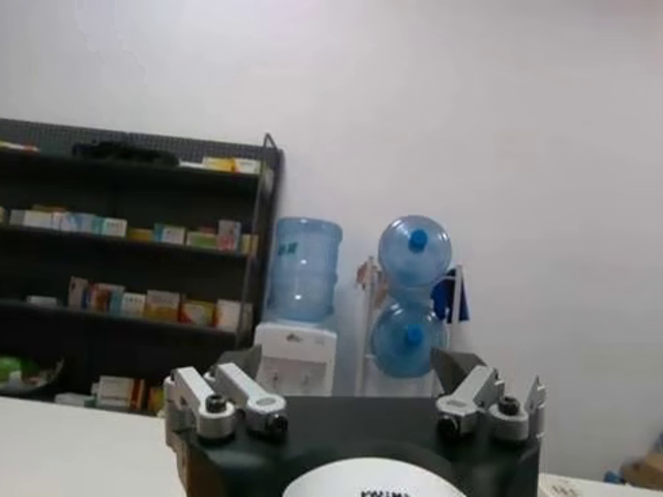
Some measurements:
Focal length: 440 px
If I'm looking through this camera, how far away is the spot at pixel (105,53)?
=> 209.4 centimetres
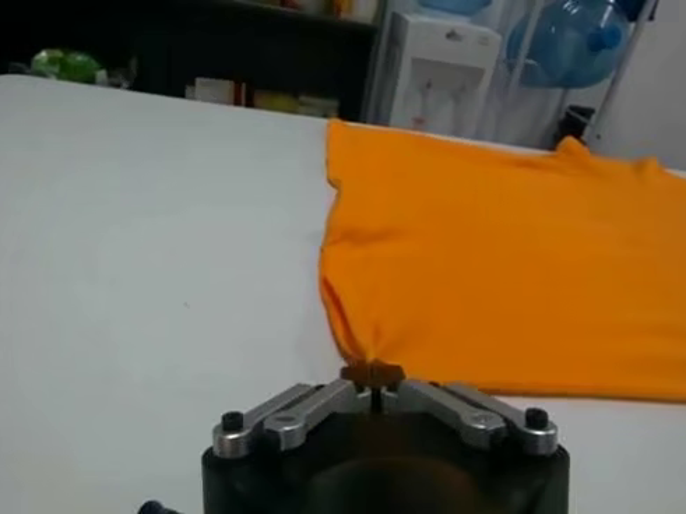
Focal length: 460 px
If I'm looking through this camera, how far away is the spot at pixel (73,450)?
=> 18.3 centimetres
